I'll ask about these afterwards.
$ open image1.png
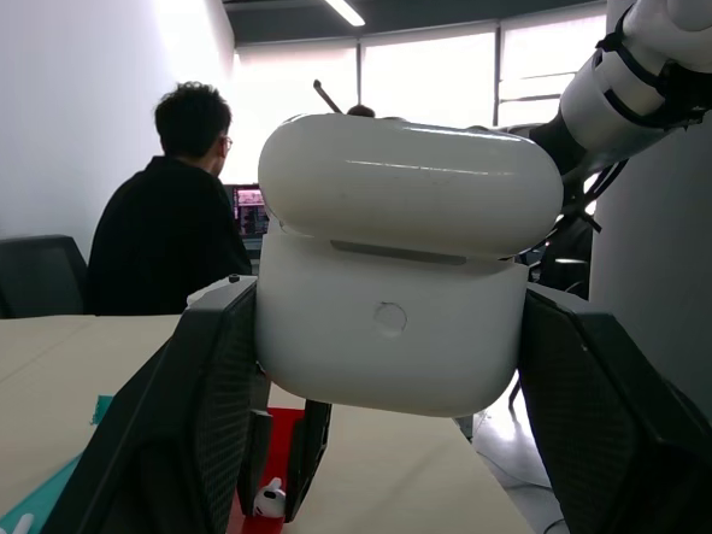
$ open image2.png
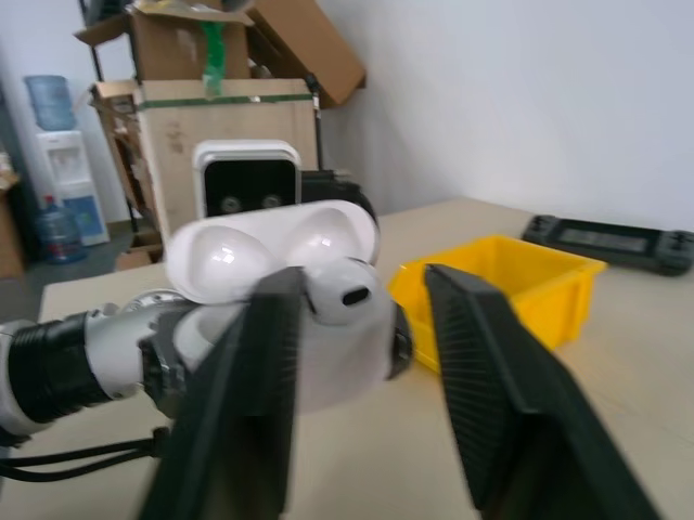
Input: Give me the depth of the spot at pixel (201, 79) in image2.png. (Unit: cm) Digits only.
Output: 101.9
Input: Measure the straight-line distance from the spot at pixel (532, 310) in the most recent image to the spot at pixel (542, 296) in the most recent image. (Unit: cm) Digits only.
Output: 1.4
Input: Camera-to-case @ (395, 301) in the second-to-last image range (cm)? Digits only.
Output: 8.4
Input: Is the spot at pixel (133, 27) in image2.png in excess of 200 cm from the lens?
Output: No.
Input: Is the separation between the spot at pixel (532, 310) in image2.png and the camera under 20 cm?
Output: No.
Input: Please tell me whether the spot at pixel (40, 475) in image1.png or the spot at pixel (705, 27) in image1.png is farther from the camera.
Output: spot at pixel (40, 475) in image1.png
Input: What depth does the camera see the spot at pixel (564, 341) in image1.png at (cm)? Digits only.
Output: 7.6
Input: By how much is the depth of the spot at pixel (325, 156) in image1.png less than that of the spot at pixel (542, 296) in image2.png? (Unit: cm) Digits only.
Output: 27.0
